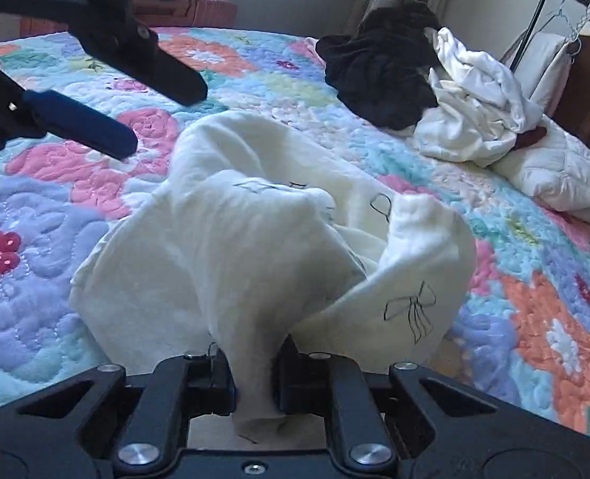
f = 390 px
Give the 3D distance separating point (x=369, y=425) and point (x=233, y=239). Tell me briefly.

I get 6 cm.

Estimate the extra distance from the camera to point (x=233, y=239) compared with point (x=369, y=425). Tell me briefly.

Point (x=233, y=239) is farther by 4 cm.

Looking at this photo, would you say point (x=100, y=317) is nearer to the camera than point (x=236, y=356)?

no

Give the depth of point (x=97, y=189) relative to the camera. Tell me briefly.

26 cm from the camera.

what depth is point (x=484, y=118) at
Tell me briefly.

About 57 cm from the camera.

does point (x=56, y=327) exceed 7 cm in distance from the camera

yes

